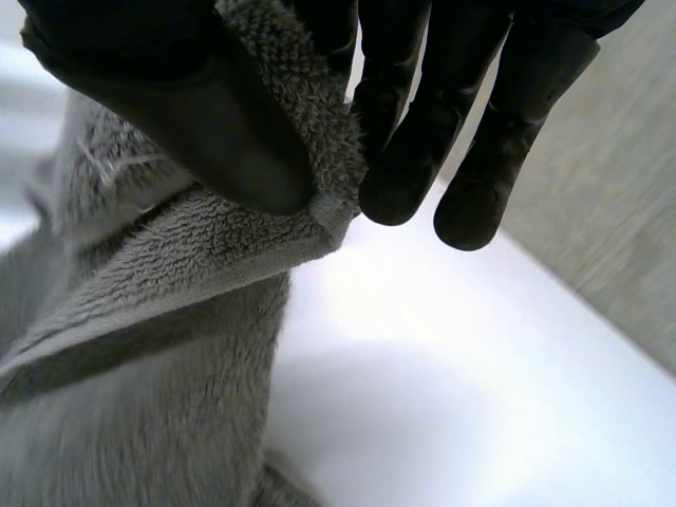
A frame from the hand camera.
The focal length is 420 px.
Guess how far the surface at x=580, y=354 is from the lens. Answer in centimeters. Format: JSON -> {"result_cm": 49.8}
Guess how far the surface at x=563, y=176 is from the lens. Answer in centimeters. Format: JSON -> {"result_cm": 61.7}
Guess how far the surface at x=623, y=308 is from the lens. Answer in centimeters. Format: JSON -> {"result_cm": 56.1}
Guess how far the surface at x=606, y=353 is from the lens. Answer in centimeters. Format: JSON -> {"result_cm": 51.8}
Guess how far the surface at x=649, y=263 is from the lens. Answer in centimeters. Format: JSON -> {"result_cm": 53.7}
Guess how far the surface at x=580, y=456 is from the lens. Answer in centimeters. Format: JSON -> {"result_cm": 38.1}
